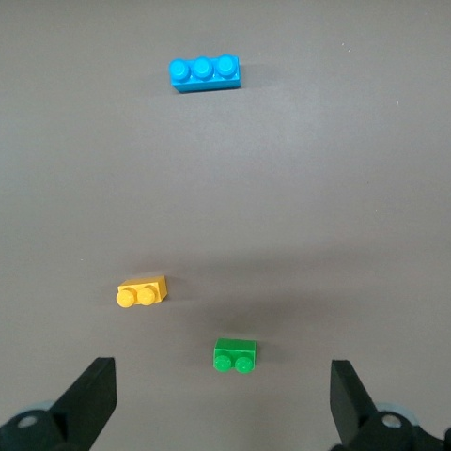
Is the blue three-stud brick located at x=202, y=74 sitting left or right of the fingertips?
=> Left
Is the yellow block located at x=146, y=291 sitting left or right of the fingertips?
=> Left
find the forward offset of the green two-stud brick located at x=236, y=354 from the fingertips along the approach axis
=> 36.8 centimeters
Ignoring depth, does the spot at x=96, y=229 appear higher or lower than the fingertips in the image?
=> Higher
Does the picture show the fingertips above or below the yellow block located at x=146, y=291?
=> Below
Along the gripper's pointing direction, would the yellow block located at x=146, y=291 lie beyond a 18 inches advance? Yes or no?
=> No
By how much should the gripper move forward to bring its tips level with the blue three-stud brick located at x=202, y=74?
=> 34.1 centimeters
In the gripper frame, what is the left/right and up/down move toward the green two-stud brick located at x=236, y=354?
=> 0.8 centimeters left / 15.8 centimeters down
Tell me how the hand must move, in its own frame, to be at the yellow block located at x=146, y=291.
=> 13.7 centimeters left / 5.9 centimeters down / 35.5 centimeters forward
